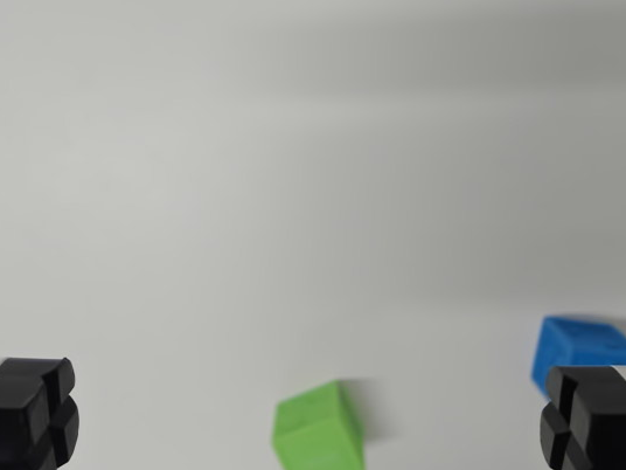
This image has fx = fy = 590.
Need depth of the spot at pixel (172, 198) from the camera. 17.3 inches
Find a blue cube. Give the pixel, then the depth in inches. (582, 346), 16.2 inches
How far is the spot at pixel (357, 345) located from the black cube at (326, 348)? I can't find the black cube in this picture.
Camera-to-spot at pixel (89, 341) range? 18.6 inches
